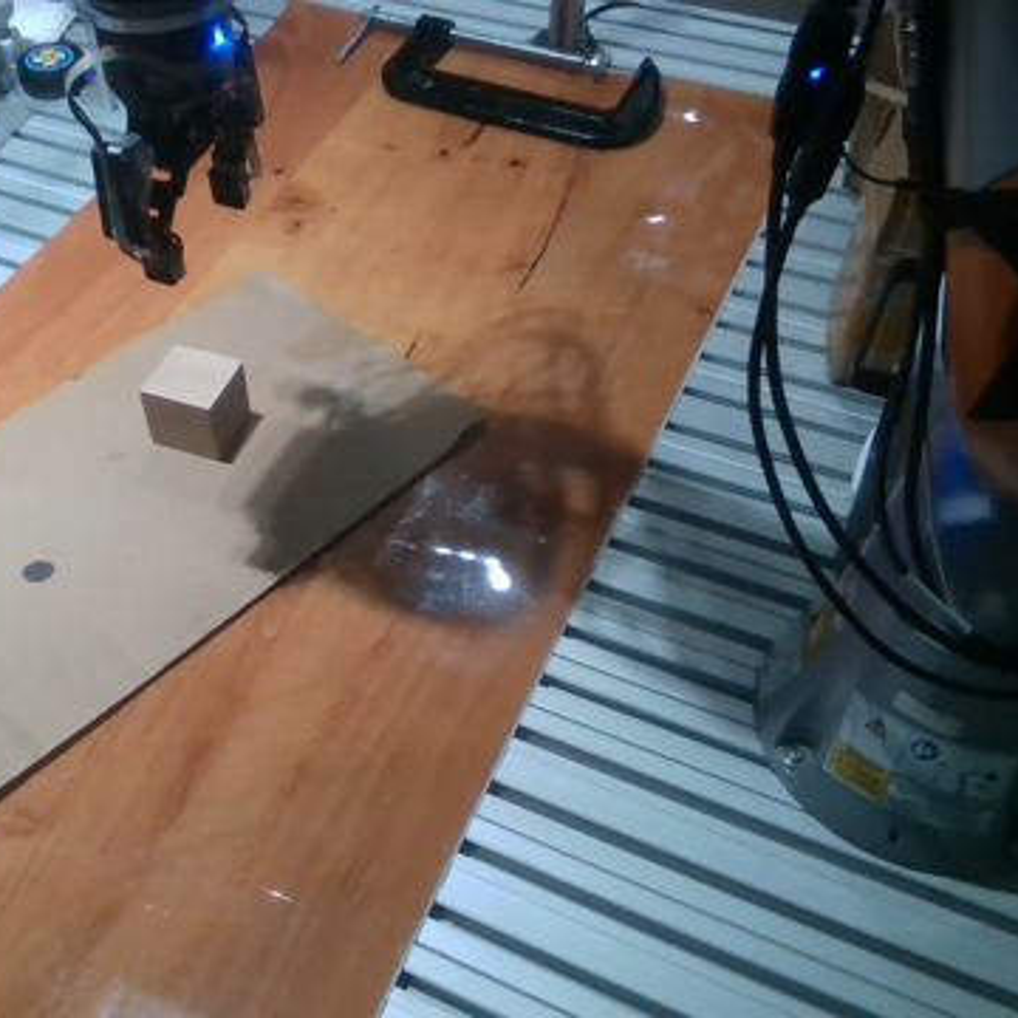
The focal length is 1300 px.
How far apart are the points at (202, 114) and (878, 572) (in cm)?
46.8
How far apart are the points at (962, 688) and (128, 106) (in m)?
0.553
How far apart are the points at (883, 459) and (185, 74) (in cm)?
44.3
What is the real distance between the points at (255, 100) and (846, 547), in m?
0.453
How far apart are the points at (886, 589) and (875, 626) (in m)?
0.022
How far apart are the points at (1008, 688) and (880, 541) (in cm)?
9.6
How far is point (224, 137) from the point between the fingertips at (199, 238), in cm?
7.0
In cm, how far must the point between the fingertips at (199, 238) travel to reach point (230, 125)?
7.9
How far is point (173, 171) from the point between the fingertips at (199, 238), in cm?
8.2
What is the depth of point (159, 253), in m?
0.796
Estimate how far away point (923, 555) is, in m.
0.677
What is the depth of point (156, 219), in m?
0.776
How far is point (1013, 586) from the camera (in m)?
0.655
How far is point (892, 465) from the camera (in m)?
0.710
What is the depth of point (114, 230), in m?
0.769
